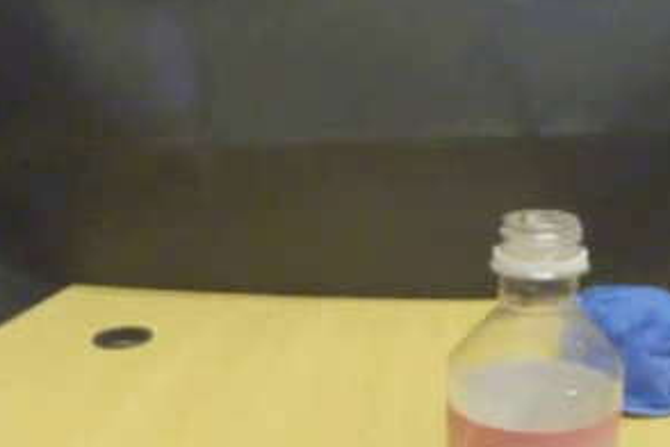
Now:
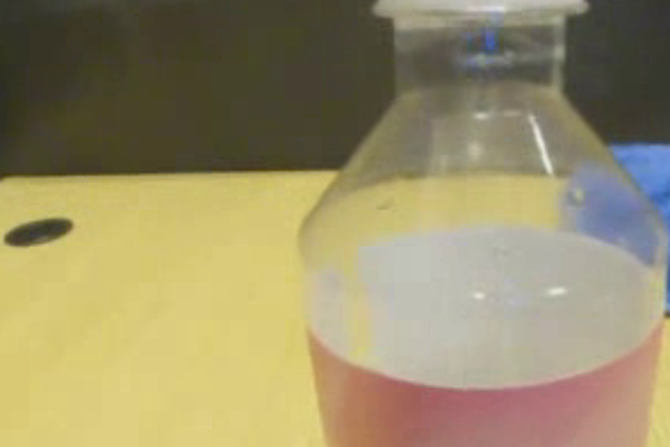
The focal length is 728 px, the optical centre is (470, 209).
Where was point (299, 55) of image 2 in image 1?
[353, 204]
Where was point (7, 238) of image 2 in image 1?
[92, 340]
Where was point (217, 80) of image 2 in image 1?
[277, 216]
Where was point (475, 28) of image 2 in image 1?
[535, 282]
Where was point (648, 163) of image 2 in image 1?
[629, 301]
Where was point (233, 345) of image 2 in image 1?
[311, 433]
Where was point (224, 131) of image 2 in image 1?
[280, 258]
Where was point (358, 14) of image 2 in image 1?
[398, 168]
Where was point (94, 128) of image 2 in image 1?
[166, 248]
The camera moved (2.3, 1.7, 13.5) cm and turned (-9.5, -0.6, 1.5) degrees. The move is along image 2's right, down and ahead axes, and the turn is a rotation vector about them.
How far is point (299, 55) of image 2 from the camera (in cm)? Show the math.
Same point in image 1: (353, 204)
Lens distortion: too large to triangulate
Depth by eye ≈ 57.4 cm
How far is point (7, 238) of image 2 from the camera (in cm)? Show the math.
Same point in image 1: (92, 340)
Lens distortion: too large to triangulate
Depth by eye ≈ 50.8 cm
